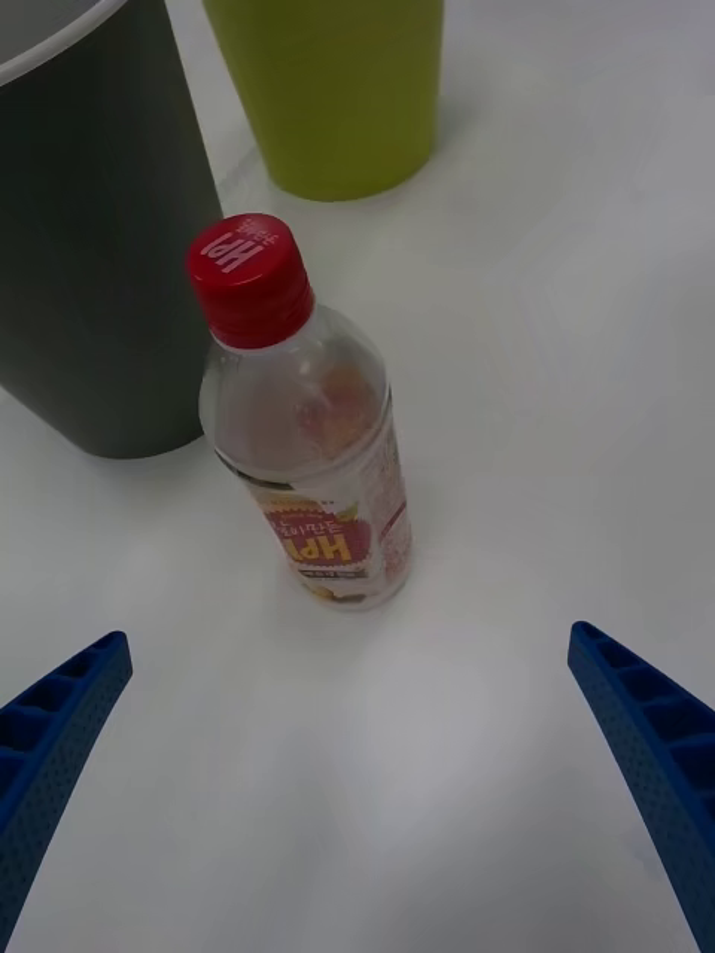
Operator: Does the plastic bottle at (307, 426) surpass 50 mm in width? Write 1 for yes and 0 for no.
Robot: 1
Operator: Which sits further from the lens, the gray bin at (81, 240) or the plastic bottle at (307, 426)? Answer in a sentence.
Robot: Seen from the camera, of the plastic bottle at (307, 426) and the gray bin at (81, 240) the further one is the gray bin.
